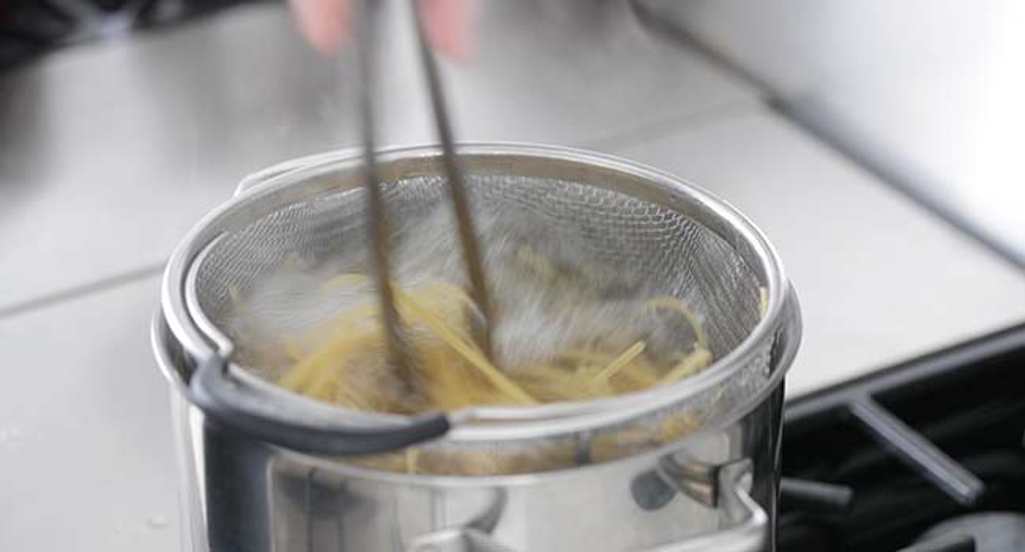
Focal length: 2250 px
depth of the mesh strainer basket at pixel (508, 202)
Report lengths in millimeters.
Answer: 933 millimeters from the camera.
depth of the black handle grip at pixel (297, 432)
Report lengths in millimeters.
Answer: 748 millimeters from the camera.
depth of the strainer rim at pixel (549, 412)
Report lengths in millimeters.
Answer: 761 millimeters from the camera.
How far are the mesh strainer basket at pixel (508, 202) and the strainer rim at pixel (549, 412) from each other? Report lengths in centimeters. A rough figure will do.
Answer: They're about 19 centimeters apart.
